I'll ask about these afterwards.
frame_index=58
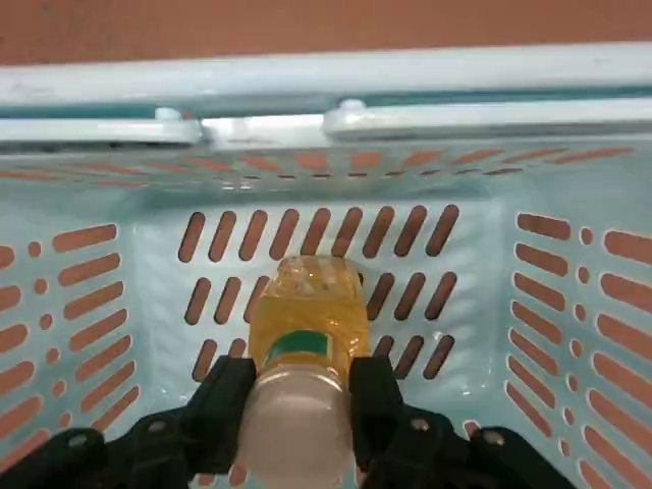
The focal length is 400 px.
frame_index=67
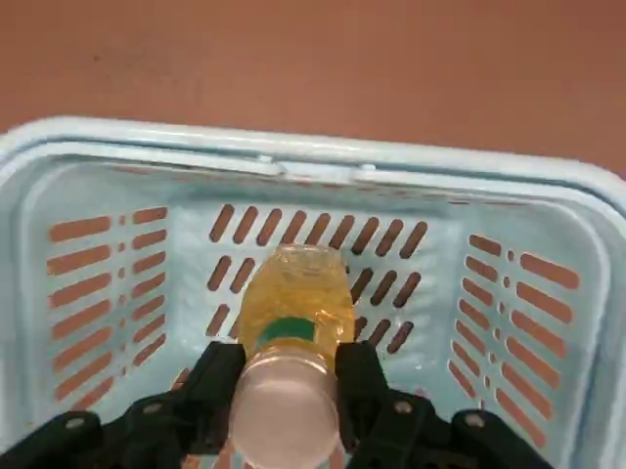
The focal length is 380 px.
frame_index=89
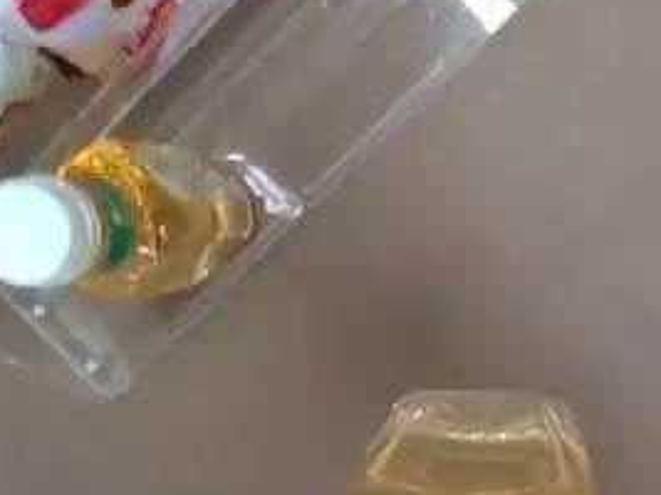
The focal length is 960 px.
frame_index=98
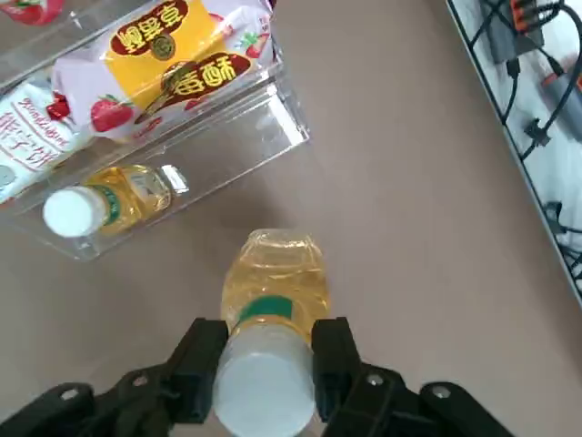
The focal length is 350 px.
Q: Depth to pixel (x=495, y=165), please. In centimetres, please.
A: 46.0 cm.
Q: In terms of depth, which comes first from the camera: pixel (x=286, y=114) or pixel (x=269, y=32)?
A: Pixel (x=269, y=32).
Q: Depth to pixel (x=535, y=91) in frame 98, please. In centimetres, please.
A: 44.6 cm.
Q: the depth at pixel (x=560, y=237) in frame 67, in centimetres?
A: 20.0 cm.
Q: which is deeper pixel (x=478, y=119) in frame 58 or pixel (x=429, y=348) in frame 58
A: Pixel (x=429, y=348) in frame 58.
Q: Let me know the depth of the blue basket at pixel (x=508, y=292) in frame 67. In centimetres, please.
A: 26.2 cm.
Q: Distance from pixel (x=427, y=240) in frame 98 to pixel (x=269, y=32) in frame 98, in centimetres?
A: 33.2 cm.
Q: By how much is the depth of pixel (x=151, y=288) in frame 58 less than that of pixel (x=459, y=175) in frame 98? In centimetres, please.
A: 17.6 cm.
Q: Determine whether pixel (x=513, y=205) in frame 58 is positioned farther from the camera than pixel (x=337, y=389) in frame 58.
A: Yep.
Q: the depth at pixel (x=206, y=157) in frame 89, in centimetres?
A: 52.4 cm.
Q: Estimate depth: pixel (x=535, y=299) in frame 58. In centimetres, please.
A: 23.3 cm.
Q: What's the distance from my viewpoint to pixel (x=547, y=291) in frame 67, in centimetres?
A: 22.2 cm.
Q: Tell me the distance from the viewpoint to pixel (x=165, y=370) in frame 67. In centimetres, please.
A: 33.1 cm.
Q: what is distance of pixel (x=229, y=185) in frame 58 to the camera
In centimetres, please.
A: 26.1 cm.
